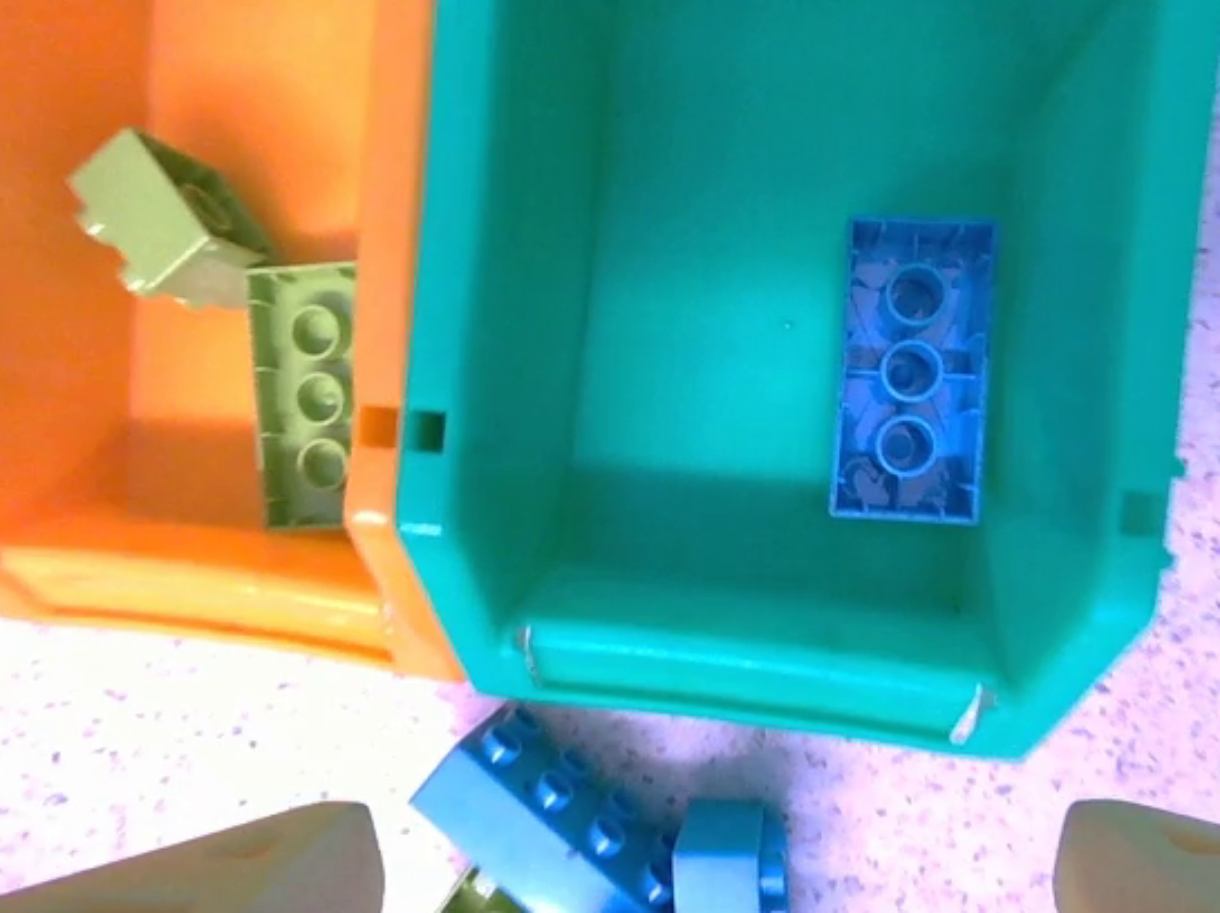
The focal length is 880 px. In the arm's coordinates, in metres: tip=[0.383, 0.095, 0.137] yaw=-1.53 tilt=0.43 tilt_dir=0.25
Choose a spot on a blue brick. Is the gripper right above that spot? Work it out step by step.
Blue brick: pixel (733, 896)
Where the gripper would land: (755, 678)
Offset right in the picture ~ -0.006 m
Offset up in the picture ~ -0.052 m
Picture right, in the arm's axes = (cos(yaw), sin(yaw)) = (cos(-1.53), sin(-1.53)) = (0.041, -0.999)
Picture up, in the arm's axes = (-sin(yaw), cos(yaw)) = (0.999, 0.041)
Move = offset right * picture right + offset up * picture up = -0.006 * (0.041, -0.999) + (-0.052) * (0.999, 0.041) = (-0.052, 0.004) m
New position = tip + move = (0.383, 0.095) + (-0.052, 0.004) = (0.331, 0.099) m
Length of the move = sqrt((-0.052)**2 + 0.004**2) = 0.052 m
Lined up (within 0.02 m)? 0.052 >= 0.02, so no
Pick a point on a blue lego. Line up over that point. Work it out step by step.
Blue lego: pixel (921, 274)
Where the gripper would land: (755, 678)
Offset right in the picture ~ 0.035 m
Offset up in the picture ~ 0.083 m
Picture right, in the arm's axes = (cos(yaw), sin(yaw)) = (cos(-1.53), sin(-1.53)) = (0.041, -0.999)
Picture up, in the arm's axes = (-sin(yaw), cos(yaw)) = (0.999, 0.041)
Move = offset right * picture right + offset up * picture up = 0.035 * (0.041, -0.999) + 0.083 * (0.999, 0.041) = (0.084, -0.032) m
New position = tip + move = (0.383, 0.095) + (0.084, -0.032) = (0.467, 0.063) m
Length of the move = sqrt(0.084**2 + (-0.032)**2) = 0.090 m
Lined up already (within 0.02 m)? 0.090 >= 0.02, so no
